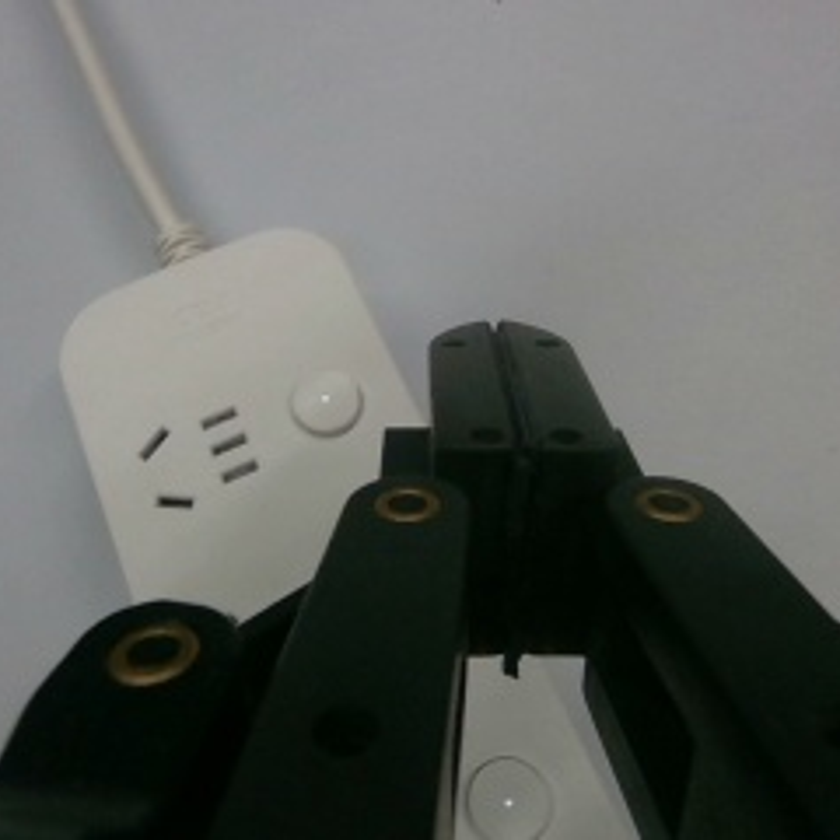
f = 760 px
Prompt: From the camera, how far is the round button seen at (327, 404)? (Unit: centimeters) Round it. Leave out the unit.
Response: 16

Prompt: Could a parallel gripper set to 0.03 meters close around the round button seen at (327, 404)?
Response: yes

